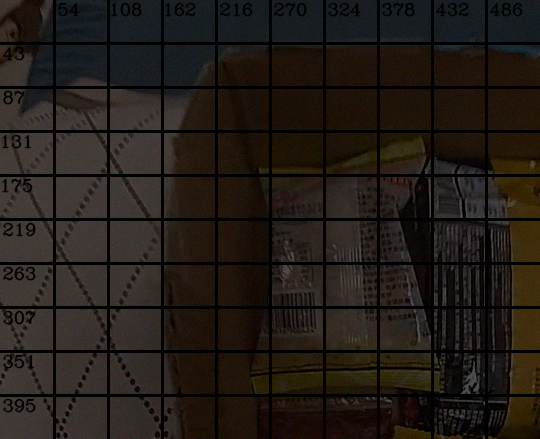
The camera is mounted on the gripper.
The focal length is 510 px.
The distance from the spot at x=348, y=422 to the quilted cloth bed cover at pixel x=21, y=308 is twenty-one centimetres.
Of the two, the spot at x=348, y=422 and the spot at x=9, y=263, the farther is the spot at x=9, y=263.
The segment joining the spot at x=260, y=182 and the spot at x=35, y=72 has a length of eighty-two centimetres.
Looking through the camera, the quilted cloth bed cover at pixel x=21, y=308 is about twenty-nine centimetres away.
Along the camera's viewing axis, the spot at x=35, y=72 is ninety centimetres out.
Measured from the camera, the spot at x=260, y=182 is twenty-seven centimetres away.
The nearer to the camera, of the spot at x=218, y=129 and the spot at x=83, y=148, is the spot at x=218, y=129.
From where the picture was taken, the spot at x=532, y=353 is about twenty-one centimetres away.
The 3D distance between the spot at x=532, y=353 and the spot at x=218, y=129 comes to eighteen centimetres.
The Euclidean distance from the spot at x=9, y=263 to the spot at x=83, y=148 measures nine centimetres.
